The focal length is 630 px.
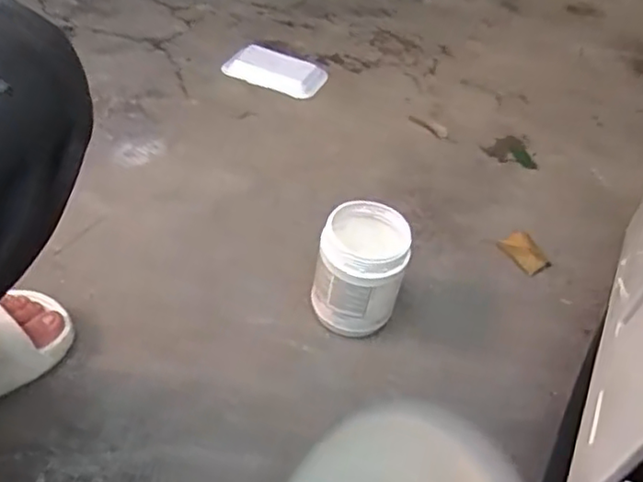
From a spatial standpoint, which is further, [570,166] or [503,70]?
[503,70]

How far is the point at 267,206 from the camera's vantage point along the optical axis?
87.3 centimetres

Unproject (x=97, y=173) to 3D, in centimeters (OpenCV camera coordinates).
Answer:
(-30.8, -9.3, 85.9)

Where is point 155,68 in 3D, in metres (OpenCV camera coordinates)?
(-0.277, -0.289, 1.049)

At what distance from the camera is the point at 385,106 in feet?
3.495

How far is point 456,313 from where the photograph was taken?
79.2 centimetres

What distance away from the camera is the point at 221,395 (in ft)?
2.188

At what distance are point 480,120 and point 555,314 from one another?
418 millimetres

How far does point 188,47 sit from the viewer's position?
1084mm

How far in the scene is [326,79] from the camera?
1083mm

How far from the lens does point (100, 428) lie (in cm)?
62.1

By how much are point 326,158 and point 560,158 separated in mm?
431

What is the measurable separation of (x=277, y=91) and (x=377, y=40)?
29.4cm

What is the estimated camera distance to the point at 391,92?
1.107 meters

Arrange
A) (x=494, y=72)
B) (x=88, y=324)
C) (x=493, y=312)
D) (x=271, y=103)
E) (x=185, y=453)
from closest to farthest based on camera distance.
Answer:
(x=185, y=453) < (x=88, y=324) < (x=493, y=312) < (x=271, y=103) < (x=494, y=72)

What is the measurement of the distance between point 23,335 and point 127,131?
39.0 centimetres

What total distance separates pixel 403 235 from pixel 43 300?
0.399 meters

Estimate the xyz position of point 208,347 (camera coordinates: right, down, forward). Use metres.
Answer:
(-0.128, 0.120, 0.708)

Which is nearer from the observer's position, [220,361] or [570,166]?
[220,361]

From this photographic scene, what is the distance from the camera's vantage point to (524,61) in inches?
52.35

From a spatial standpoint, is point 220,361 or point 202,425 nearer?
point 202,425

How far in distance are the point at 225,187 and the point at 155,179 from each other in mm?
99

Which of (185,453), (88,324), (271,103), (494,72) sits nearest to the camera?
(185,453)
